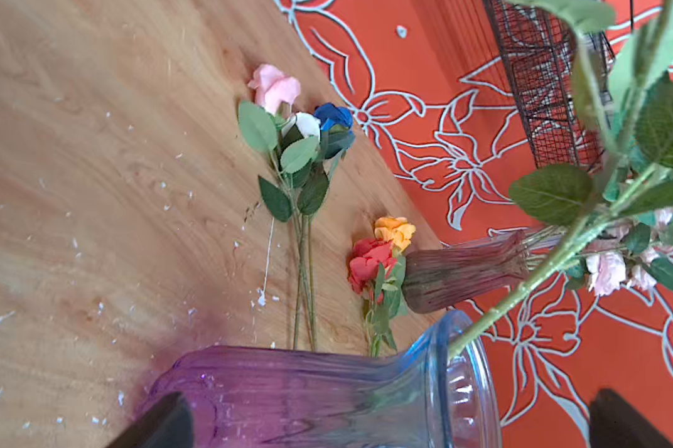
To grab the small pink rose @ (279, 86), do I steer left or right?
Left
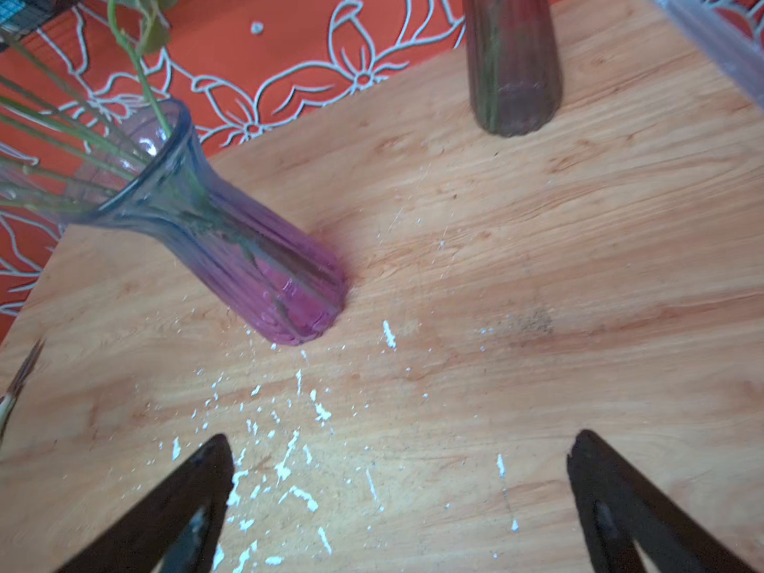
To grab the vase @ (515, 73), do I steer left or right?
Right
